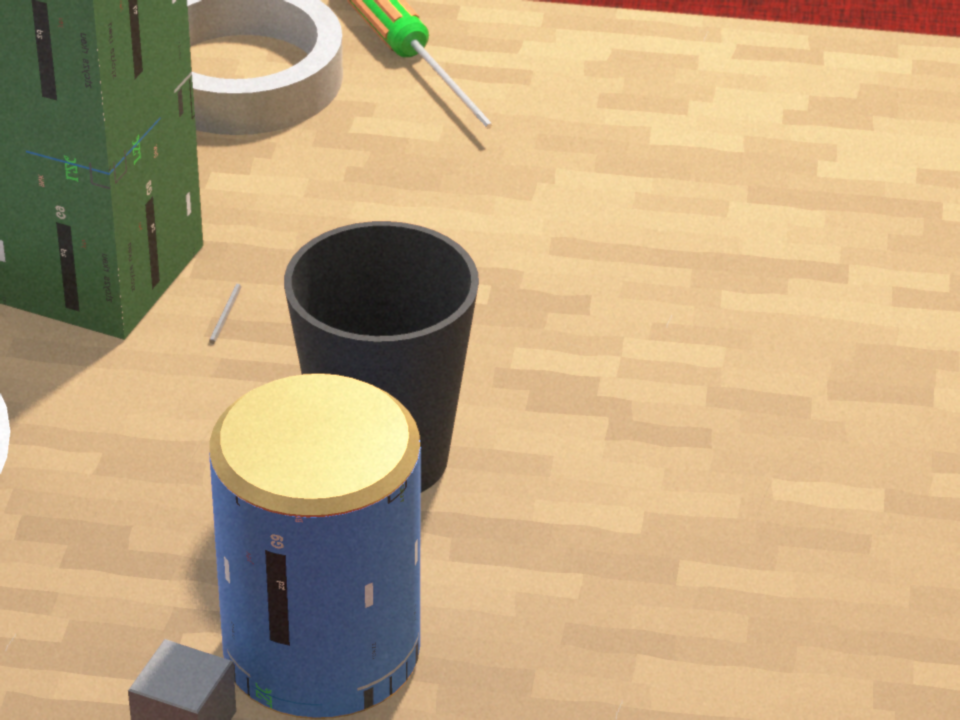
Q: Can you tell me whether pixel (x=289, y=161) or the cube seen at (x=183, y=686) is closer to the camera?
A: the cube seen at (x=183, y=686)
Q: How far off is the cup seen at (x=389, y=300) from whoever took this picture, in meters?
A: 1.06 meters
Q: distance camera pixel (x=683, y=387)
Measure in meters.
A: 1.11 meters
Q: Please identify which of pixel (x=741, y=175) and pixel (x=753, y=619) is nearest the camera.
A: pixel (x=753, y=619)
